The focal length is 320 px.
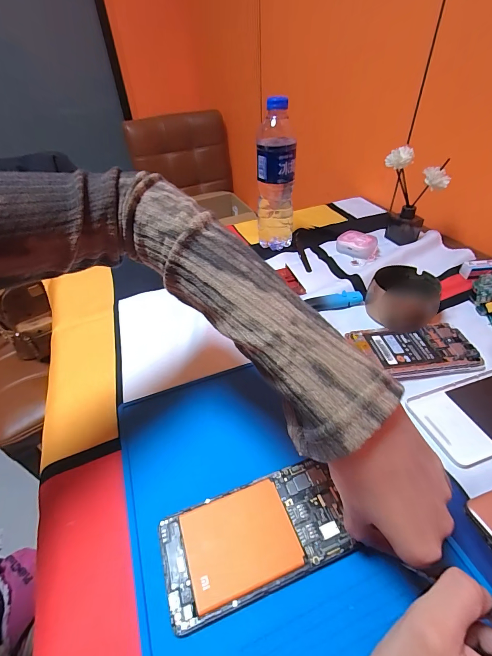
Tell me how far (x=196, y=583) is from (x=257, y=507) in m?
0.064

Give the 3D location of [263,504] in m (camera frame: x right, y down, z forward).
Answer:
(0.014, 0.142, 0.254)

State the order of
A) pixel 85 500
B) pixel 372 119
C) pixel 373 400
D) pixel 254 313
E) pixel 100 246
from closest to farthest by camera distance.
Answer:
pixel 373 400, pixel 254 313, pixel 100 246, pixel 85 500, pixel 372 119

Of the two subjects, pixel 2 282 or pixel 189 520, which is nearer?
pixel 2 282

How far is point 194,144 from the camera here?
1.330m

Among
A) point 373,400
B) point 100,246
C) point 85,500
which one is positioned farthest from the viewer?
point 85,500

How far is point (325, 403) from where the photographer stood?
16.6 cm

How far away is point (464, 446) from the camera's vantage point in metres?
0.295

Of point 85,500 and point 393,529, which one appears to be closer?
point 393,529

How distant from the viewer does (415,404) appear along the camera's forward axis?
1.076ft

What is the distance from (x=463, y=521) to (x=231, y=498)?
18.4 cm

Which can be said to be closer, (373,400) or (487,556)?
(373,400)

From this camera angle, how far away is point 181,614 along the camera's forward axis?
211mm

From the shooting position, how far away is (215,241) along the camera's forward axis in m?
0.211

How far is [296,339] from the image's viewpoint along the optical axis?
17.9 cm

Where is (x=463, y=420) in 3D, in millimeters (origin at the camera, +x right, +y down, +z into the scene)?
(217, 92, 315)

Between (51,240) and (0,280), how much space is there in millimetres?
40

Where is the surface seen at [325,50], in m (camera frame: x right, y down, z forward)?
(0.208, -0.727, 0.828)

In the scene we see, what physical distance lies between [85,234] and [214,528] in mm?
235

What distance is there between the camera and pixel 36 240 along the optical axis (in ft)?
0.643

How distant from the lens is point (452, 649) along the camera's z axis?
14.5cm

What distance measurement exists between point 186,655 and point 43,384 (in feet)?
2.400
